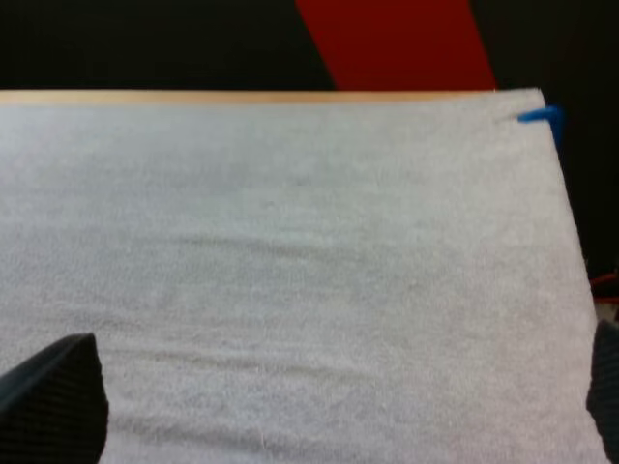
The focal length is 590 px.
Distance from camera to the spot at (x=53, y=265): does it exceed 30 cm? Answer yes or no.
yes
Could you estimate how far the spot at (x=165, y=269) is from the camera?
roughly 59.8 cm
Does the spot at (x=459, y=246) or the spot at (x=114, y=43) sit farther from the camera?
the spot at (x=114, y=43)
